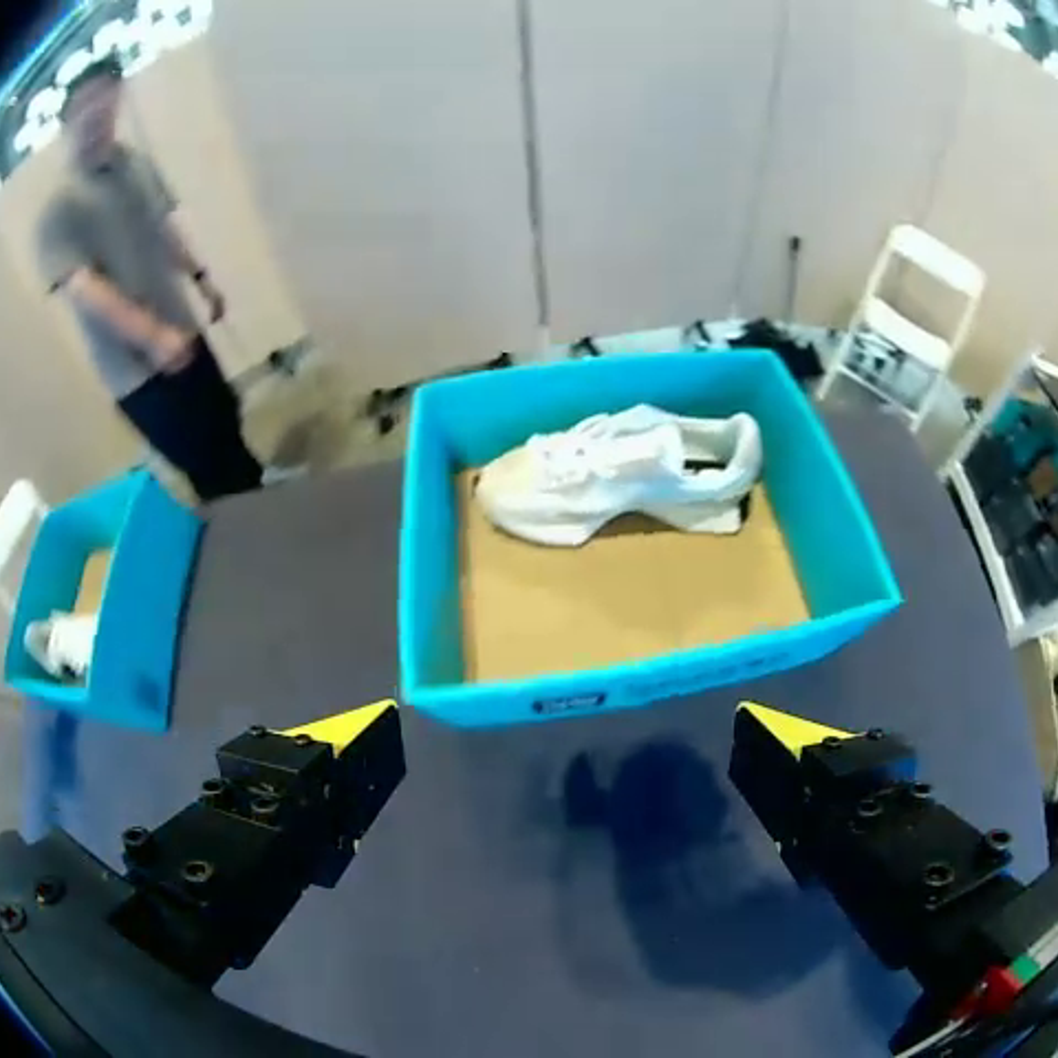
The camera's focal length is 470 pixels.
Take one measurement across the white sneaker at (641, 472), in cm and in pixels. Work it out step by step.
Actual size ≈ 28.0 cm
Edges: (474, 487), (762, 462)
Size in pixels = √((762 − 474)² + (487 − 462)²) = 289 px
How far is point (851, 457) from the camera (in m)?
0.544
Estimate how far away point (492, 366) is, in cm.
171.0
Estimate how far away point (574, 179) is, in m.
1.099
